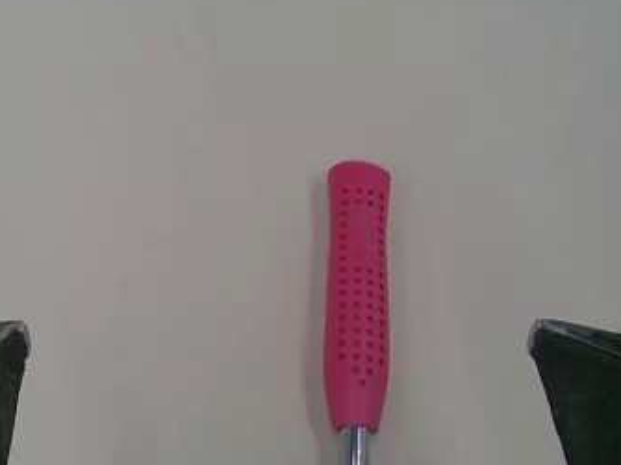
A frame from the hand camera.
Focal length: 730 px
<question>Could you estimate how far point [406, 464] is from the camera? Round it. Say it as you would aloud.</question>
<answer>twenty-four centimetres</answer>
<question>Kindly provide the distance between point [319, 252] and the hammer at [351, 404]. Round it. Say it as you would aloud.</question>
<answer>six centimetres</answer>
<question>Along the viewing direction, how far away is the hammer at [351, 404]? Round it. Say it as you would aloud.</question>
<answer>twenty-four centimetres</answer>
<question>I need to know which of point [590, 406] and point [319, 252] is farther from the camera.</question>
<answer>point [319, 252]</answer>
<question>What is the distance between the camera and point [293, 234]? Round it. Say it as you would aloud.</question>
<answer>twenty-eight centimetres</answer>
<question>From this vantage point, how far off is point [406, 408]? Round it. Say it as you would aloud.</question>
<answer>twenty-five centimetres</answer>
